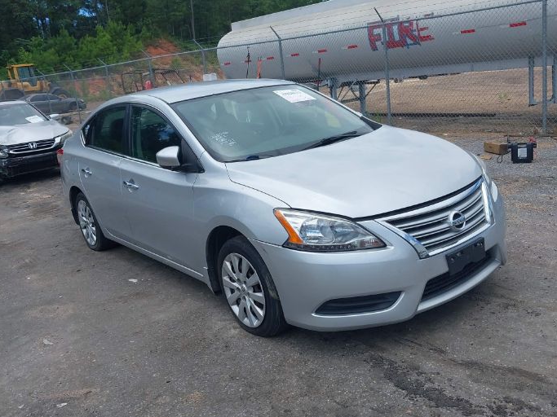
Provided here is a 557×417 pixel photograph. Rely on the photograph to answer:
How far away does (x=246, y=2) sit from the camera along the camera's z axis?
7933 cm

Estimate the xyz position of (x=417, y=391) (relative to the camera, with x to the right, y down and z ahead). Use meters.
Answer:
(0.76, 1.00, 3.34)

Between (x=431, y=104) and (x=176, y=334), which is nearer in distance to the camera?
(x=176, y=334)

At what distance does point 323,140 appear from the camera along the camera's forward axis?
479 cm

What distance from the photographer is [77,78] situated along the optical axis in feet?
71.4

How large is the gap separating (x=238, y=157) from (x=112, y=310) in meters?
1.74

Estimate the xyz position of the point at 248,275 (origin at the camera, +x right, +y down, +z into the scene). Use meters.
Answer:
(-0.20, 0.45, 4.12)

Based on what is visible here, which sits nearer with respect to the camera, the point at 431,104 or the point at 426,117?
the point at 426,117

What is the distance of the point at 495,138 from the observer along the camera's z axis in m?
11.0

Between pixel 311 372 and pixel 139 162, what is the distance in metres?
2.50

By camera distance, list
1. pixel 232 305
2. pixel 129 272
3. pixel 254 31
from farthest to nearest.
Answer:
pixel 254 31
pixel 129 272
pixel 232 305

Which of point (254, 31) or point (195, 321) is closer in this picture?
point (195, 321)

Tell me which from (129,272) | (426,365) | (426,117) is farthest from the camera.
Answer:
(426,117)

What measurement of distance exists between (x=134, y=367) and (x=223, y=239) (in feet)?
3.45

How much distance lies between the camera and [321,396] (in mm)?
3421

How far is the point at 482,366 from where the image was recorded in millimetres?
3501

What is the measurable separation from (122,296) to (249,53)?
13.6 metres

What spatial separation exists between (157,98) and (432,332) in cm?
292

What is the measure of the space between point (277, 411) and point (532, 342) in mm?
1613

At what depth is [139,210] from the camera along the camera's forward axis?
17.1 feet

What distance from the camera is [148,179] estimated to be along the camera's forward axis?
5.03 metres

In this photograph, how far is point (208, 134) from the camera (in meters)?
4.70

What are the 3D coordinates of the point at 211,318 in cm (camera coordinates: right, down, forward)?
(-51, 84, 467)
